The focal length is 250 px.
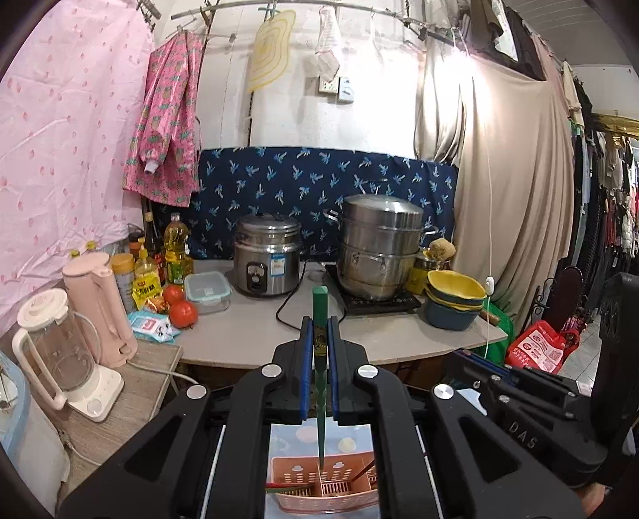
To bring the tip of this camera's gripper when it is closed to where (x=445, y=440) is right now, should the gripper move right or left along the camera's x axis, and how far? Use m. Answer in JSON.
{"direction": "right", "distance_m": 0.033}

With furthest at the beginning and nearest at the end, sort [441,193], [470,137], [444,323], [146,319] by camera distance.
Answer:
[441,193] → [470,137] → [444,323] → [146,319]

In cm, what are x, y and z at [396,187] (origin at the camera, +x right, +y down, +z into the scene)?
(34.5, -32.3, 104.1)

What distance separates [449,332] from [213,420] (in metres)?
0.835

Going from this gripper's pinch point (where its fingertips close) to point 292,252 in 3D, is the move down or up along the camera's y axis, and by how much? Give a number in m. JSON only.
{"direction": "up", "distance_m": 0.057}

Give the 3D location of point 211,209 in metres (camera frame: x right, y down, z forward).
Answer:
(-0.477, -0.216, 0.988)

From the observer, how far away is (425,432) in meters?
0.058

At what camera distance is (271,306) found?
0.798m

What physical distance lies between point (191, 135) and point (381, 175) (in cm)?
80.3

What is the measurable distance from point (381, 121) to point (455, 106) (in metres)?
0.388

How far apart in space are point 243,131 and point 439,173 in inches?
36.61

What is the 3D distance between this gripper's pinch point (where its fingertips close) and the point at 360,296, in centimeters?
69.7

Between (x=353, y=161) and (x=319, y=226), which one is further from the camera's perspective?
(x=319, y=226)

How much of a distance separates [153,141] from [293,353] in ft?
2.951

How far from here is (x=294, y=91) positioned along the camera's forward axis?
0.933 metres

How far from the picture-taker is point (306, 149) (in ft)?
3.064

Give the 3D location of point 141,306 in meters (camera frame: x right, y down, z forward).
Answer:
(-0.553, 0.147, 0.605)

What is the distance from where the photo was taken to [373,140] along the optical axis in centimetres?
106.8

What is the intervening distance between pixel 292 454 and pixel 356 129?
121.5 centimetres

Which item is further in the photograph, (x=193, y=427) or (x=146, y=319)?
(x=146, y=319)

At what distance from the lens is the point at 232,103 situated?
0.909 m

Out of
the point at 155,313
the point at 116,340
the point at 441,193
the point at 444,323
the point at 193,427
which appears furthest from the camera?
the point at 441,193

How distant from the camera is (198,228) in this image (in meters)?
1.028

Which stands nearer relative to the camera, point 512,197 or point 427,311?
point 427,311

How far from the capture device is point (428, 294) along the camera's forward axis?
0.749 m

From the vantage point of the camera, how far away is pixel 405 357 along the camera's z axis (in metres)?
0.610

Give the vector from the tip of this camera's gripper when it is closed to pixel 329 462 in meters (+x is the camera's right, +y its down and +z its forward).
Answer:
(0.013, 0.248, 0.124)
